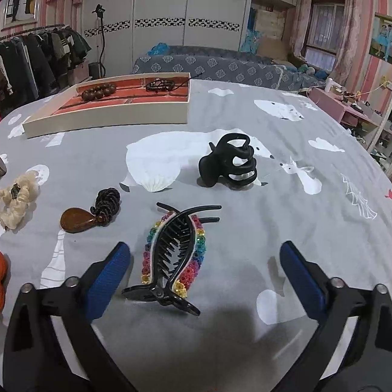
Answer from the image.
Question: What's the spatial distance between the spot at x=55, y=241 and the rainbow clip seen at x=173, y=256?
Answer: 10.8 centimetres

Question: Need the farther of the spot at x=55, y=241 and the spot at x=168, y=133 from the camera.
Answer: The spot at x=168, y=133

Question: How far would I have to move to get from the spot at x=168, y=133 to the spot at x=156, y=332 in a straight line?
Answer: 22.7 centimetres

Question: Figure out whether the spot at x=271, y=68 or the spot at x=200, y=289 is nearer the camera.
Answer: The spot at x=200, y=289

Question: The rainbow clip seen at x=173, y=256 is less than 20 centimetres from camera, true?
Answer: Yes

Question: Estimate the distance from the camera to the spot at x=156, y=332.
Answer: 9.0 centimetres

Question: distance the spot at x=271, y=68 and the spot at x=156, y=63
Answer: 98.6 centimetres

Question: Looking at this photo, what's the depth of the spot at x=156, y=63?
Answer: 119.5 centimetres

